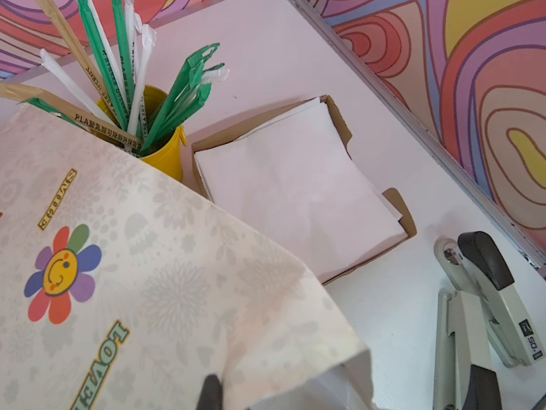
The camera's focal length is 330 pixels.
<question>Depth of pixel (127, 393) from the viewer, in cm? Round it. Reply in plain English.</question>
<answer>From the viewpoint of this photo, pixel (127, 393) is 12 cm away.</answer>
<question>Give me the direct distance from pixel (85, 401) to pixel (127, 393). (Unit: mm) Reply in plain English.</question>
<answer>The actual distance between pixel (85, 401) and pixel (127, 393) is close to 21 mm.</answer>
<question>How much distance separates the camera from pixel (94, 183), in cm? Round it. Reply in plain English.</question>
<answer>Relative to the camera, pixel (94, 183) sits at a depth of 18 cm.</answer>
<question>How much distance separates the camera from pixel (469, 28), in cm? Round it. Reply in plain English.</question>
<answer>From the viewpoint of this photo, pixel (469, 28) is 51 cm away.</answer>
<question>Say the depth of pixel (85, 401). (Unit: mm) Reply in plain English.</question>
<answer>Looking through the camera, pixel (85, 401) is about 119 mm away.</answer>
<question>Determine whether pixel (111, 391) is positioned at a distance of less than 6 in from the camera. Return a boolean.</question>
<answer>True</answer>
